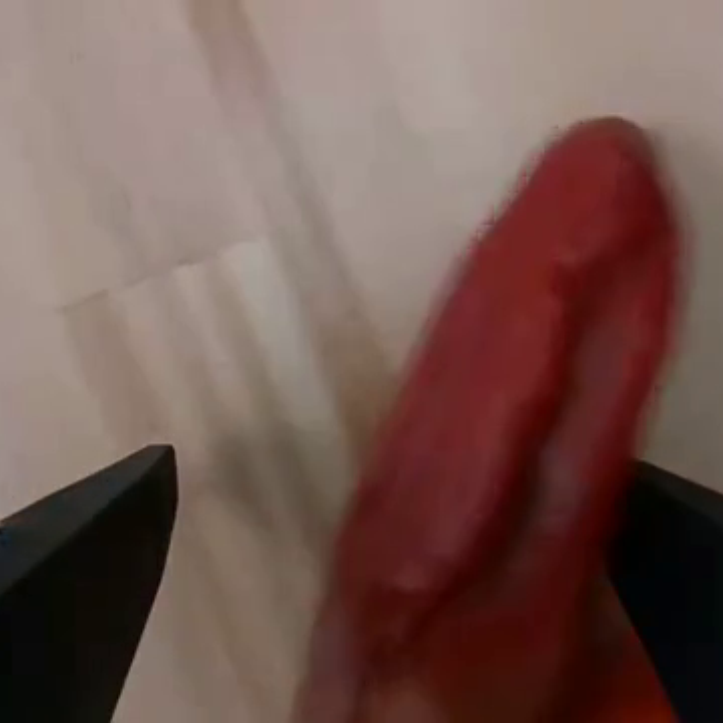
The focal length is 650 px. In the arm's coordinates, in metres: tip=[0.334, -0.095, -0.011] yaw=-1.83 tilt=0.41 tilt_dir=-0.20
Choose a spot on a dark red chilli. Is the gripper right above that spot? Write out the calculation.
Dark red chilli: pixel (515, 442)
Going straight down, the gripper lands at: (397, 479)
Error right in the image ~ 0.013 m
Error up in the image ~ 0.008 m
Image right, in the arm's axes = (cos(yaw), sin(yaw)) = (cos(-1.83), sin(-1.83)) = (-0.256, -0.967)
Image up, in the arm's axes = (-sin(yaw), cos(yaw)) = (0.967, -0.256)
Move = error right * image right + error up * image up = 0.013 * (-0.256, -0.967) + 0.008 * (0.967, -0.256) = (0.004, -0.015) m
Target = tip + move = (0.334, -0.095) + (0.004, -0.015) = (0.338, -0.110) m
Distance to move = sqrt(0.004**2 + (-0.015)**2) = 0.016 m
Lined up (within 0.02 m)? 0.016 < 0.02, so yes
